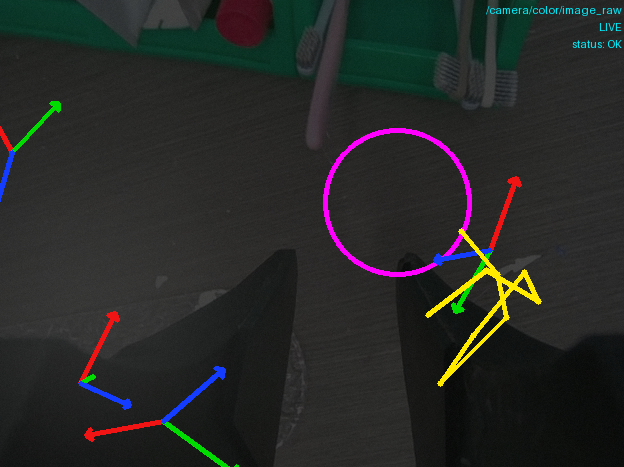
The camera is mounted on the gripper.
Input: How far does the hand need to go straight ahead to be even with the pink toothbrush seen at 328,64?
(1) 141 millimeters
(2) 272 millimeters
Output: (1)
